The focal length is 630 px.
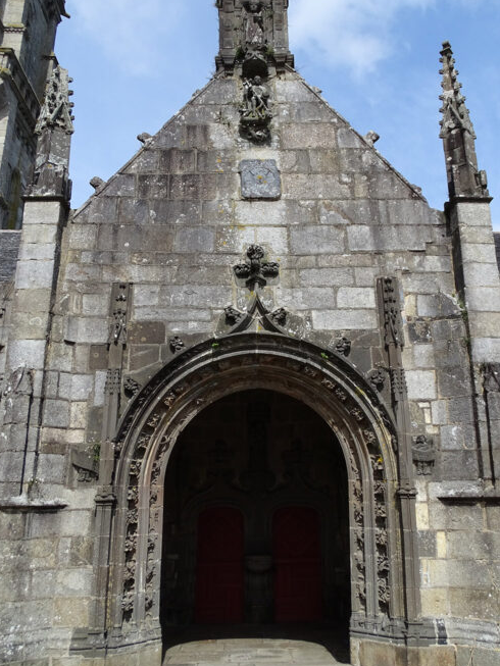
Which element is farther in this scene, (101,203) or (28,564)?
(101,203)

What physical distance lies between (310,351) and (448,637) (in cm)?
363

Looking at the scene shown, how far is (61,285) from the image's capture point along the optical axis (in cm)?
837

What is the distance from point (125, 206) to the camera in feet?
28.7

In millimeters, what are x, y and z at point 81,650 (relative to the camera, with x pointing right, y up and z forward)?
(-1879, -3529, 7194)

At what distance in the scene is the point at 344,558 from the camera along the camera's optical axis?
10.7 metres

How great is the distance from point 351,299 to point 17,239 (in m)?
8.63

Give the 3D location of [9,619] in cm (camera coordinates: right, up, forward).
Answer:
(-263, -313, 706)

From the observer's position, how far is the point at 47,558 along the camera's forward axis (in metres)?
7.41

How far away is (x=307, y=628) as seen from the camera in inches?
395

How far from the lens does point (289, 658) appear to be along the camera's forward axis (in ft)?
27.0

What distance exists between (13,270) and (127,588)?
719 cm

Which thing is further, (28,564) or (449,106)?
(449,106)

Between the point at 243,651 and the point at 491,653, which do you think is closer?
the point at 491,653

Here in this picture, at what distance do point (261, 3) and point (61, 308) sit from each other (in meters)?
5.97

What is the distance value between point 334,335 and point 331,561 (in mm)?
4616

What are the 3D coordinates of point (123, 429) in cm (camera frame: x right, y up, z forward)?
(-154, -118, 779)

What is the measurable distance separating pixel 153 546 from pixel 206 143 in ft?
18.1

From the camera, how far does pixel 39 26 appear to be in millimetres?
27210

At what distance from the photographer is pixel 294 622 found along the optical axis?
34.6 ft

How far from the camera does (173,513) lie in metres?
11.0
